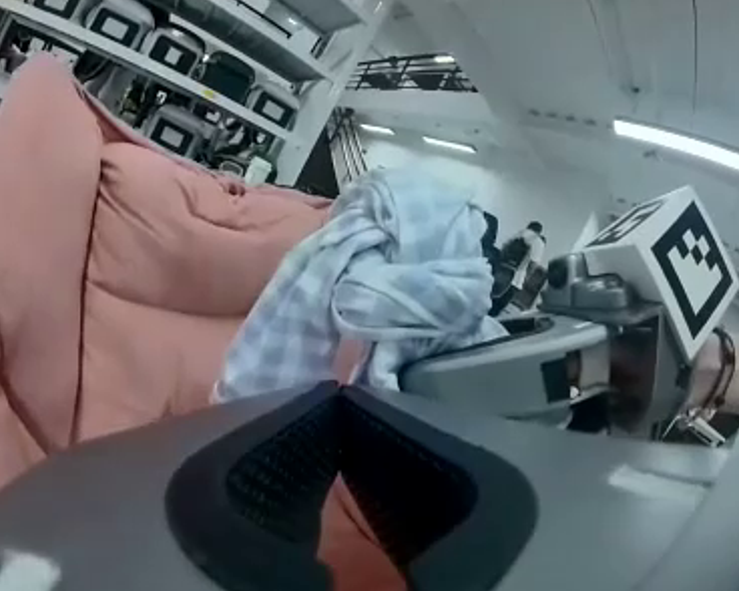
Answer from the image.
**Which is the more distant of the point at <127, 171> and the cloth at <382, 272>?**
the point at <127, 171>

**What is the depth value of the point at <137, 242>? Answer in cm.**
29.0 cm

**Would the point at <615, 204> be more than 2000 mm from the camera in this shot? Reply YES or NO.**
YES

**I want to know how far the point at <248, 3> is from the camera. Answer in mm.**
1442 mm

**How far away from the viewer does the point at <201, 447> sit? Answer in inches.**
2.6 in

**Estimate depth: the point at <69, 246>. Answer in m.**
0.217 m

